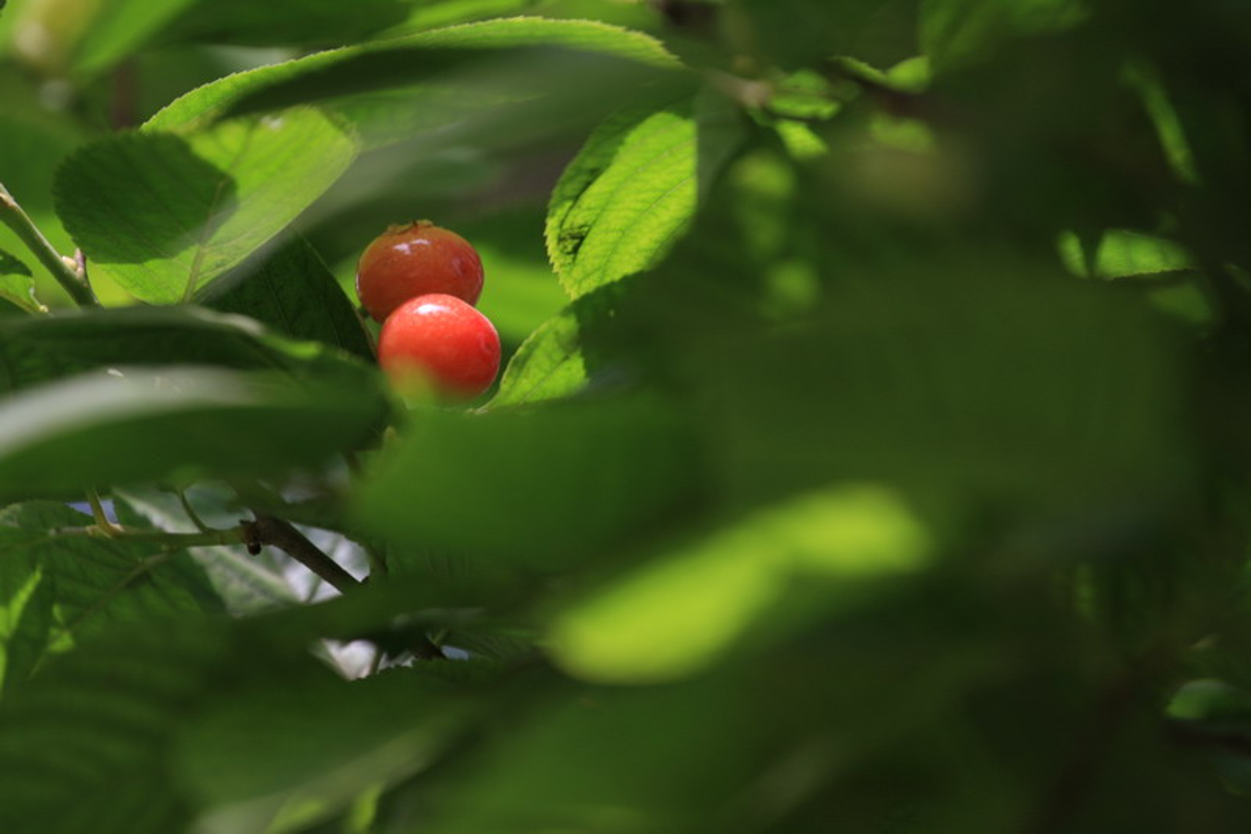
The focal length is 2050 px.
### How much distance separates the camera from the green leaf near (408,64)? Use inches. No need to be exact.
I'd say 8 inches.

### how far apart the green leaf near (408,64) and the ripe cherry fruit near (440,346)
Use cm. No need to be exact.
roughly 6 centimetres

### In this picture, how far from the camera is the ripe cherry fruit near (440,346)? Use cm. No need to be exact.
25 centimetres, roughly.

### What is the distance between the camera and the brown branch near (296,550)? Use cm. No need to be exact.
Its depth is about 24 centimetres.

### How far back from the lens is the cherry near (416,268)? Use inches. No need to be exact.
About 11 inches.

